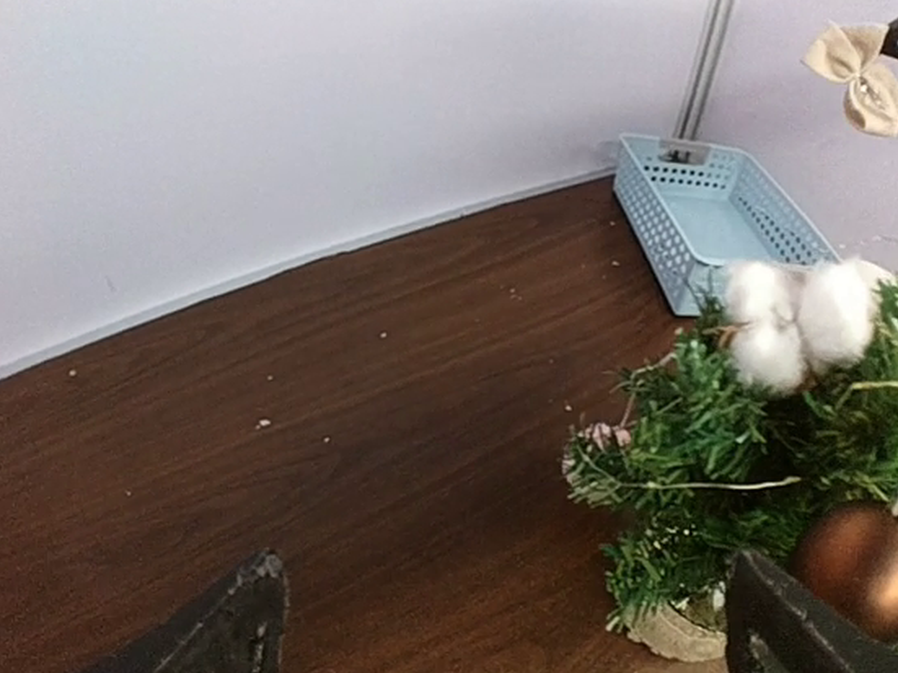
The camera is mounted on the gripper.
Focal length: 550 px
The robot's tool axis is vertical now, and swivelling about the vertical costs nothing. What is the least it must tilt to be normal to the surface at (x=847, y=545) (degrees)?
approx. 37 deg
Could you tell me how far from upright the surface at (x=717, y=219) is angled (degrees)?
approx. 89 deg
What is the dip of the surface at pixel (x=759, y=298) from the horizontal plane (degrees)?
approx. 36 deg
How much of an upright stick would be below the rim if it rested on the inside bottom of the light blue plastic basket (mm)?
approx. 80 mm
